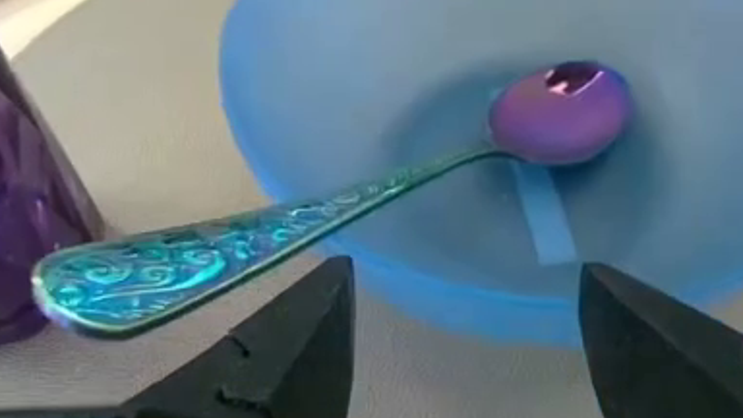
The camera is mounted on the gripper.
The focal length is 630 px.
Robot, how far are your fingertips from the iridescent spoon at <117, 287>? Roughly 5.7 centimetres.
